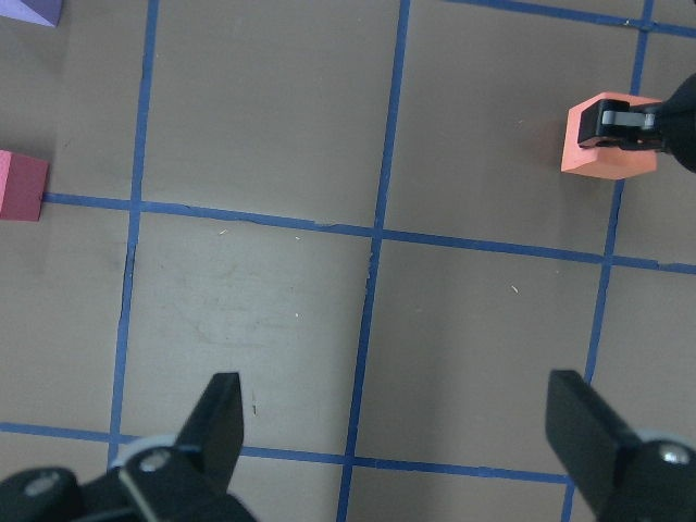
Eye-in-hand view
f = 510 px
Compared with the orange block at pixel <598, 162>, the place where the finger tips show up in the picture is lower.
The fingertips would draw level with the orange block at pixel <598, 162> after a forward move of 12.4 inches.
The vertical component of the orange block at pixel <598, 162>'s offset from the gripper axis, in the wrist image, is 2.4 inches up.
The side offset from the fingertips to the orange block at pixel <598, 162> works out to 7.7 inches right.
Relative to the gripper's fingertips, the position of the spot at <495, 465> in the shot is lower.
